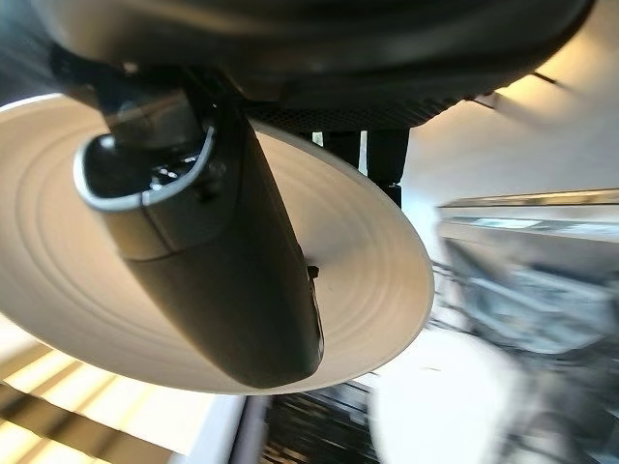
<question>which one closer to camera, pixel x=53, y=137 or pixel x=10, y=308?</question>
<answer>Closer: pixel x=53, y=137</answer>
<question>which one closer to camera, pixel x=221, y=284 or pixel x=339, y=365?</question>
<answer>Closer: pixel x=221, y=284</answer>
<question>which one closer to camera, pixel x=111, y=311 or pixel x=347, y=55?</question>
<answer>Closer: pixel x=347, y=55</answer>
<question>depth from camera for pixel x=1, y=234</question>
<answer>It's about 133mm away.</answer>
